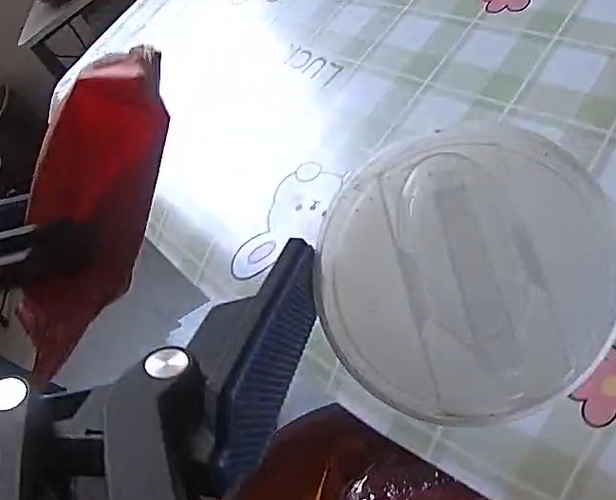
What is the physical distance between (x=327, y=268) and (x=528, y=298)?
0.04 m

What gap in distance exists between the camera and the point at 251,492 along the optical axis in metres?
0.42

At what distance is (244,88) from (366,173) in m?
0.36

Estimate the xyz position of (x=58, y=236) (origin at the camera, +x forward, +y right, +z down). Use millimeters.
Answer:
(193, -88, 0)

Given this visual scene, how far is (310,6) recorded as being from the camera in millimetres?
480

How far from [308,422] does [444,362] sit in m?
0.32

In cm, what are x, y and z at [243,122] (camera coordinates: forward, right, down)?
(43.9, -5.1, -9.4)

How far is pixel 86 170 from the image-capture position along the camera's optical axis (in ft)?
0.63

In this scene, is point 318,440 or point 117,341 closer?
point 318,440

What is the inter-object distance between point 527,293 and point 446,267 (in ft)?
0.06

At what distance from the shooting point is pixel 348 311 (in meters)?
0.12

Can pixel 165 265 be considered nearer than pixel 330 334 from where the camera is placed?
No

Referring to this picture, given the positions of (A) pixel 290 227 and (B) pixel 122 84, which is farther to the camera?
(A) pixel 290 227

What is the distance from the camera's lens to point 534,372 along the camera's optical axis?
110 millimetres

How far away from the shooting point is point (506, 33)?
1.154 feet

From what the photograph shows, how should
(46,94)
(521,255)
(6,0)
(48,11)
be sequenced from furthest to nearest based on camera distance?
1. (46,94)
2. (6,0)
3. (48,11)
4. (521,255)

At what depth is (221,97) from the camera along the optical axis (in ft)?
1.54

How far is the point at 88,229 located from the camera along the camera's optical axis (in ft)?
0.65

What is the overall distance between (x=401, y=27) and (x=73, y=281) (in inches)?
12.22

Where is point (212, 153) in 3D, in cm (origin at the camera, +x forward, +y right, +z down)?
(43.9, -7.4, -7.0)

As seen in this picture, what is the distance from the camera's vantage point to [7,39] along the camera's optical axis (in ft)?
4.54

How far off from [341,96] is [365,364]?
1.012 ft

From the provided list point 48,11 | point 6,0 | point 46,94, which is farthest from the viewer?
point 46,94
